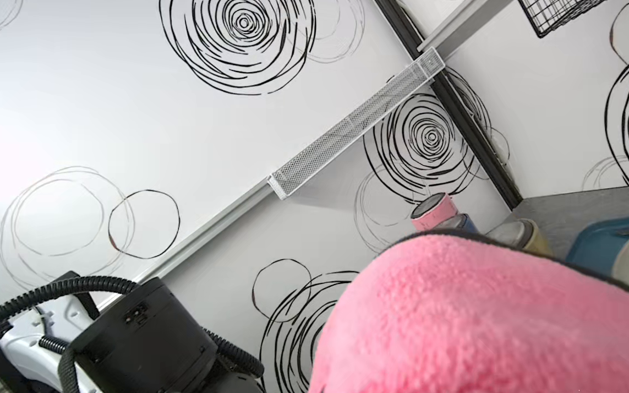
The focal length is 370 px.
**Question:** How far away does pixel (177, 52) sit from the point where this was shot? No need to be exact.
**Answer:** I'd say 30 in.

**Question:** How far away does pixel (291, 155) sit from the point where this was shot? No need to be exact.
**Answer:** I'd say 31 in.

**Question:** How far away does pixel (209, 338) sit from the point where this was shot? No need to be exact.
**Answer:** I'd say 10 in.

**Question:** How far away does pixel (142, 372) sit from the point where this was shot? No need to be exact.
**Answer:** I'd say 9 in.

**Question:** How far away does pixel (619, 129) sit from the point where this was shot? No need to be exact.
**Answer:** I'd say 23 in.

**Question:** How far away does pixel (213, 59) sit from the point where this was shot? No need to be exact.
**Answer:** I'd say 31 in.

